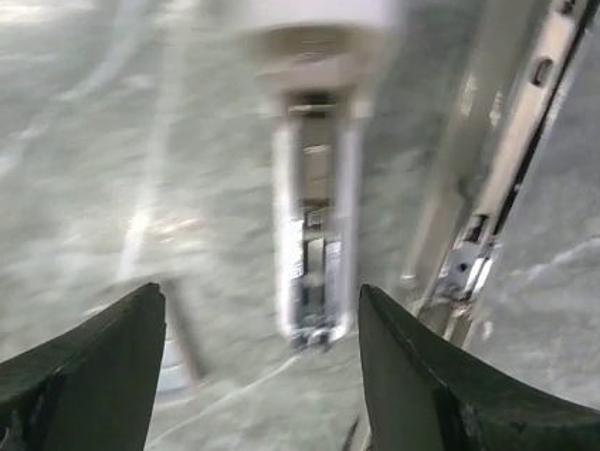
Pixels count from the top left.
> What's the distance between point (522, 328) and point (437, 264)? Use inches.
2.3
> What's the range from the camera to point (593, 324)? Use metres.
0.240
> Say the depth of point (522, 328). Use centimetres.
24.2
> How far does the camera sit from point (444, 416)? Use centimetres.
7.1
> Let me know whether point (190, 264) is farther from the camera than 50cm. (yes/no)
No.
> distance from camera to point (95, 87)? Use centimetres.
21.2
